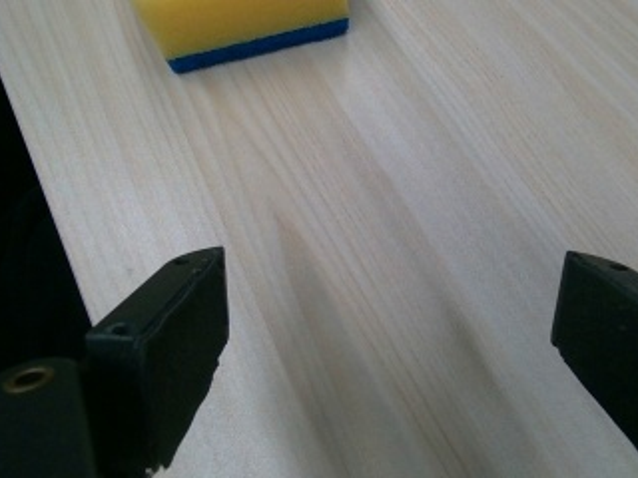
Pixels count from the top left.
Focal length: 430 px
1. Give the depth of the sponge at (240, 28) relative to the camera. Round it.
15 cm
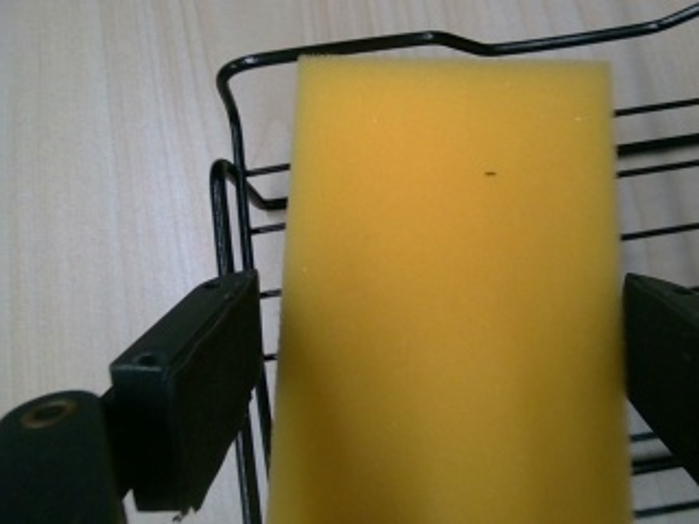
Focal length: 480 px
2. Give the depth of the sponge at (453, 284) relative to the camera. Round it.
9 cm
